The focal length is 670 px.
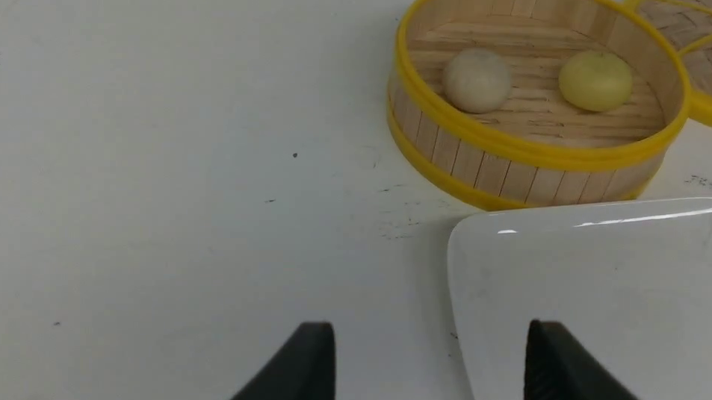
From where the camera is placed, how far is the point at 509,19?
0.591m

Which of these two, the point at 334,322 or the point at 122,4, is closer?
the point at 334,322

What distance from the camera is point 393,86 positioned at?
19.78 inches

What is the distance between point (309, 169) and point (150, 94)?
14.1cm

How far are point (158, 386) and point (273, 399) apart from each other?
0.310 m

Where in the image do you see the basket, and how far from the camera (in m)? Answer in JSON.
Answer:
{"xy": [523, 172], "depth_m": 0.444}

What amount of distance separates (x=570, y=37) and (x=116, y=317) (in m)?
0.428

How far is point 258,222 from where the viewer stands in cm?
45.5

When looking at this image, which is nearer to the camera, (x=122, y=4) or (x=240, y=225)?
(x=240, y=225)

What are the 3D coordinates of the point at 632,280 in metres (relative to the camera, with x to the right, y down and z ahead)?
(0.183, 0.054, 0.438)

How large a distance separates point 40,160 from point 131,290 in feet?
0.426

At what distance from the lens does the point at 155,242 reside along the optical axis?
0.438 meters

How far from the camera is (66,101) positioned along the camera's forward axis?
0.516 metres

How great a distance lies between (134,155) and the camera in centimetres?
48.6

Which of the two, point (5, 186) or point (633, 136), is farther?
point (633, 136)

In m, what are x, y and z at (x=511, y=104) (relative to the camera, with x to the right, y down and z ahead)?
(0.121, -0.075, 0.516)

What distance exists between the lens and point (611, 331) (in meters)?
0.411

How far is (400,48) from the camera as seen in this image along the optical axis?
0.489m
